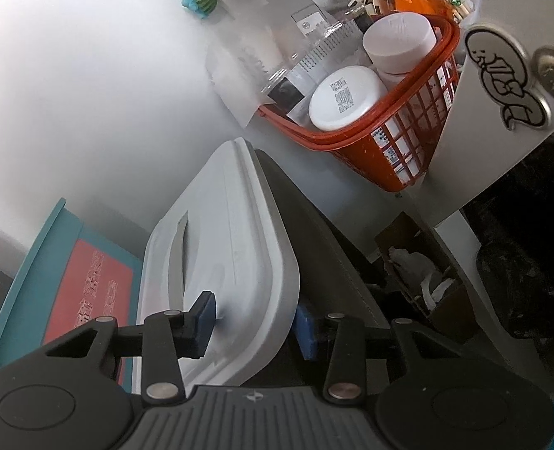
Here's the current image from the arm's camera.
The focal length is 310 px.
<question>How far away does the surface at (177, 49) sit from the point where this was shot?
A. 52.4 cm B. 35.2 cm</question>
<answer>B</answer>
<question>As seen in the photo, which lies farther from the camera: the surface at (169, 129) or the surface at (497, 273)?
A. the surface at (497, 273) B. the surface at (169, 129)</question>
<answer>B</answer>
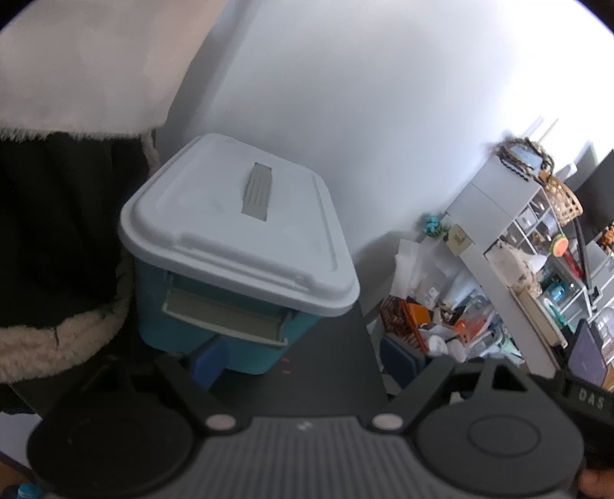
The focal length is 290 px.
<question>How far away does the surface at (230, 144) sit from the point where this was shot?
A. 60.8 cm B. 91.9 cm C. 40.2 cm D. 139.0 cm</question>
<answer>C</answer>
<question>As seen in the photo, which lies farther from the camera: the surface at (403, 137) or the surface at (133, 289)?
A. the surface at (133, 289) B. the surface at (403, 137)</question>
<answer>B</answer>
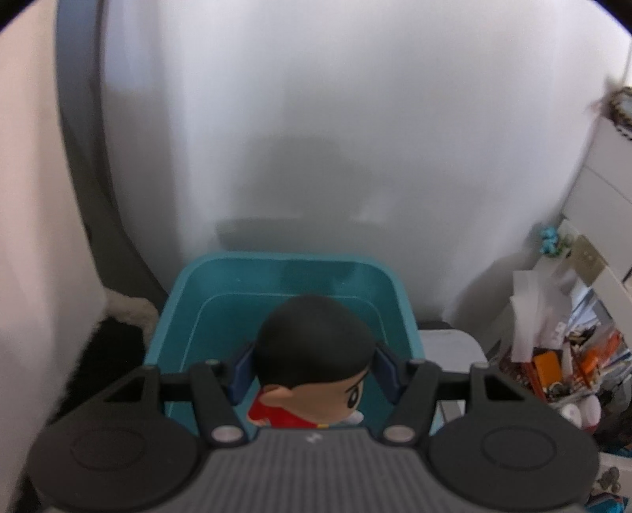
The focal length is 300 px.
<question>How far away does the surface at (279, 175) sit from the point where this was shot?
A. 43.2 cm B. 30.6 cm</question>
<answer>B</answer>
<question>As seen in the photo, which lies farther from the camera: the surface at (253, 39) or the surface at (443, 195)?
A. the surface at (443, 195) B. the surface at (253, 39)</question>
<answer>A</answer>
